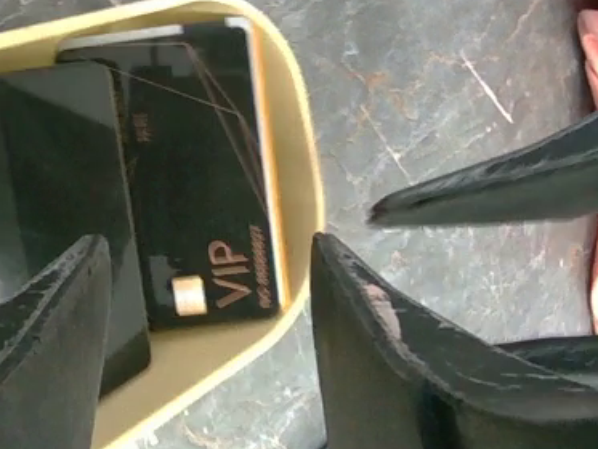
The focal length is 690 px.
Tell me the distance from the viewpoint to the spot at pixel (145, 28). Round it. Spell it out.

eighteen centimetres

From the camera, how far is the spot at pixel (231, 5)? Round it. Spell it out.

eighteen centimetres

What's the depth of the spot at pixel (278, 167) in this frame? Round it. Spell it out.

twenty-one centimetres

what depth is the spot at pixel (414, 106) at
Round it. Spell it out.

thirty-three centimetres

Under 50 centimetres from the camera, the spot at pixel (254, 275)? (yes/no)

yes

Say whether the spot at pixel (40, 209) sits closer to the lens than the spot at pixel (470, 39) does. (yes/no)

yes

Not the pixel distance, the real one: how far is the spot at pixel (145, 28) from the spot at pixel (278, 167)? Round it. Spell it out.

six centimetres

